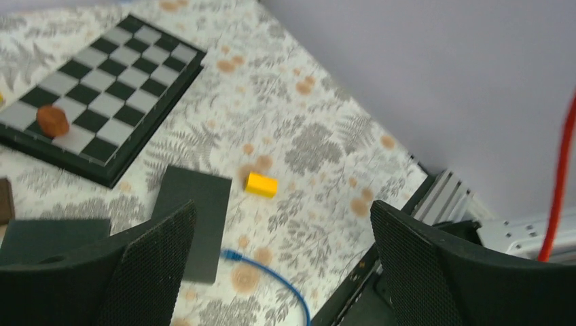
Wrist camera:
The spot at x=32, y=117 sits 0.383 m from the camera.
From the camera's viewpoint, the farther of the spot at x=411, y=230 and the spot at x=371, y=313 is the spot at x=371, y=313.
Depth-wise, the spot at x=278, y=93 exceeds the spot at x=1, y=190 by 0.294 m.
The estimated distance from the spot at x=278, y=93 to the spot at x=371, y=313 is 0.460 m.
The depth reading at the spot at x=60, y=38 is 0.504 m.
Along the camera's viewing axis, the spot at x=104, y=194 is 0.404 m out.
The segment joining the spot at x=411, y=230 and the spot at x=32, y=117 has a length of 0.484 m.
